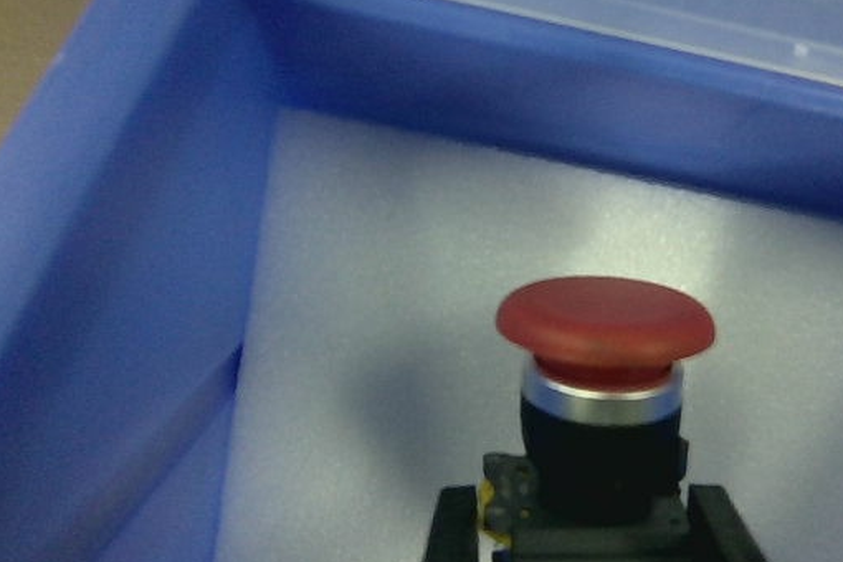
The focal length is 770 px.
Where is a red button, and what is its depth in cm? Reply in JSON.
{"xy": [600, 333], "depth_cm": 12.8}
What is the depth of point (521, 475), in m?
0.143
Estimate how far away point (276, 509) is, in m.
0.175
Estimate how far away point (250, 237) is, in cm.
15.5
